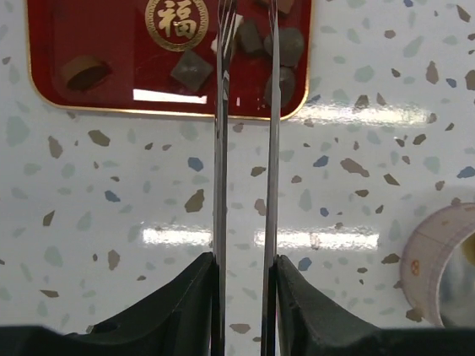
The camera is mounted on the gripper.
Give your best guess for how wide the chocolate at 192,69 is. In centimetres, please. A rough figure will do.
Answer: Roughly 3 cm
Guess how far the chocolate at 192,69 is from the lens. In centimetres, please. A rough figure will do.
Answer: Roughly 28 cm
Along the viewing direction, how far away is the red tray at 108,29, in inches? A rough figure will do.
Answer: Roughly 11 in
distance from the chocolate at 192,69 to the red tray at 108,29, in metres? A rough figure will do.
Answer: Roughly 0.09 m
